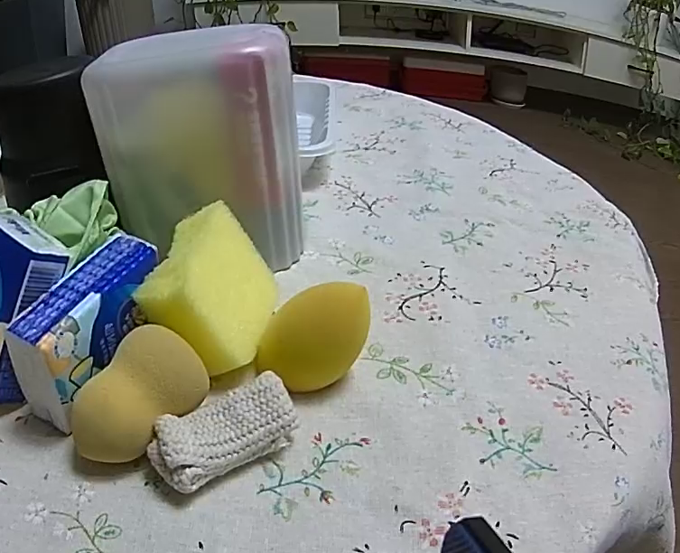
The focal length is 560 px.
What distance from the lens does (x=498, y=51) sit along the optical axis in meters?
1.982

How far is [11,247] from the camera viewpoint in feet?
0.635

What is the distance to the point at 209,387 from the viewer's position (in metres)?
0.229

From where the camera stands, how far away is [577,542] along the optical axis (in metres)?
0.180

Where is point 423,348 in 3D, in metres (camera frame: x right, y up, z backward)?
(0.040, -0.033, -0.261)

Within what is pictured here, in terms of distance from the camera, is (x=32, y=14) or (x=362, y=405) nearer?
(x=362, y=405)

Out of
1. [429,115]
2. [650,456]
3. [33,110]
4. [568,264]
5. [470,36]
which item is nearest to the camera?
[650,456]

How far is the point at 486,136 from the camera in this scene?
0.511 m

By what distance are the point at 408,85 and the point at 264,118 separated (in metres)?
1.997

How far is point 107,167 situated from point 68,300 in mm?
104

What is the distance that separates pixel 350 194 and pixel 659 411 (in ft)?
0.797

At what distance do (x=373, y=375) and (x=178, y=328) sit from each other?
89 millimetres

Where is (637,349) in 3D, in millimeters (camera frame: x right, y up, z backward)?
(166, -32, -273)

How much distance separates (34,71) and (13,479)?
0.228m

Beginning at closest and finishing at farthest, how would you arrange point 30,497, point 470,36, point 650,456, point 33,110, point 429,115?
1. point 30,497
2. point 650,456
3. point 33,110
4. point 429,115
5. point 470,36

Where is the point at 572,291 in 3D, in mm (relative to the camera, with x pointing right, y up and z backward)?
(140, -4, -311)

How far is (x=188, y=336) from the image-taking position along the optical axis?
0.212m

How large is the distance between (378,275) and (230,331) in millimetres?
111

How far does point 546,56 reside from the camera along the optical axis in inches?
79.36

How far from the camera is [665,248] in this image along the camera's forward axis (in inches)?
53.69

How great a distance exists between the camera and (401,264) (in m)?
0.318

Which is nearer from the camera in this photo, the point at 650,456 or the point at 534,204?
the point at 650,456
